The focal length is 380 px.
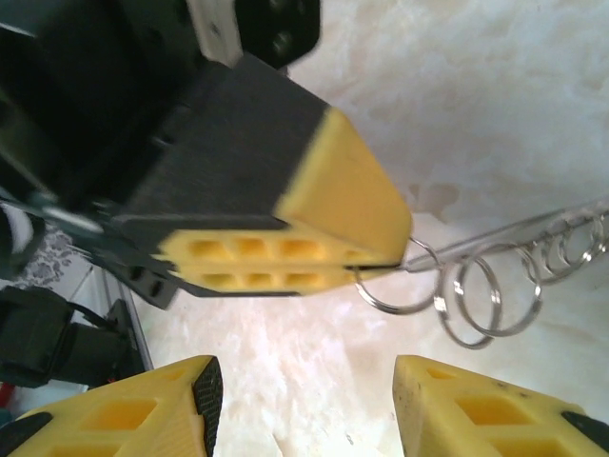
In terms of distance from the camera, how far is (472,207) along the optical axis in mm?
230

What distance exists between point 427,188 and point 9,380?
0.41m

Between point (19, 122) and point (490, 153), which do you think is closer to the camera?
point (19, 122)

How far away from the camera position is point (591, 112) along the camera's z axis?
8.12 inches

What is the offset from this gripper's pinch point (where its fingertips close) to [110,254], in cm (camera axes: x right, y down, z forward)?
(-5.1, -3.0, 0.4)

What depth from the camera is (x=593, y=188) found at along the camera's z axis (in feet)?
0.62

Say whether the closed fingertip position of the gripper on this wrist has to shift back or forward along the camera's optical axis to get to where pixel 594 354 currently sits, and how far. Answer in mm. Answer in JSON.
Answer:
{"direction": "forward", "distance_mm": 66}

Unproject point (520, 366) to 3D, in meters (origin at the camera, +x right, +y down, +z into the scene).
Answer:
(0.102, 0.063, 0.176)

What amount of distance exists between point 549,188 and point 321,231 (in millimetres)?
179

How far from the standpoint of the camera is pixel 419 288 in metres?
0.23

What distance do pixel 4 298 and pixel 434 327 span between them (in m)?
0.39

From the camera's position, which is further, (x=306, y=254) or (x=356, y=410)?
(x=356, y=410)

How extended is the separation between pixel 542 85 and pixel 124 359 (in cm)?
46.5

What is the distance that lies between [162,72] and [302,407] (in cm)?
21.8

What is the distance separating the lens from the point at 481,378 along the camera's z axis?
76 mm

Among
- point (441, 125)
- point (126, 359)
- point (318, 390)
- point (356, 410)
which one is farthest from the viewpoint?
point (126, 359)

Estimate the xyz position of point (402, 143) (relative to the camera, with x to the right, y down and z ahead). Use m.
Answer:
(0.077, -0.070, 0.295)

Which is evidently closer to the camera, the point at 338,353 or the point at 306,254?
the point at 306,254

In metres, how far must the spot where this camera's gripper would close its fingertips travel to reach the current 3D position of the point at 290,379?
0.18

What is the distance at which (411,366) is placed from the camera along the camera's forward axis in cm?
8.2

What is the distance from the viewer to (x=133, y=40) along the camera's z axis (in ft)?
0.30

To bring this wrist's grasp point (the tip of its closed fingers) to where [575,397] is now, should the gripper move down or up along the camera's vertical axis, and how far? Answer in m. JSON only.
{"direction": "down", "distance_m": 0.035}

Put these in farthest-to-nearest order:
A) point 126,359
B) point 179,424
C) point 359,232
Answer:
point 126,359 > point 359,232 > point 179,424

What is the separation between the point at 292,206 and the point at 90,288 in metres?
0.68

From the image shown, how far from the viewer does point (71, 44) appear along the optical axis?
7.9 centimetres

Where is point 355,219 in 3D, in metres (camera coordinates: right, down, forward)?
(0.012, -0.003, 0.090)

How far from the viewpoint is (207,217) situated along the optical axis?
80 millimetres
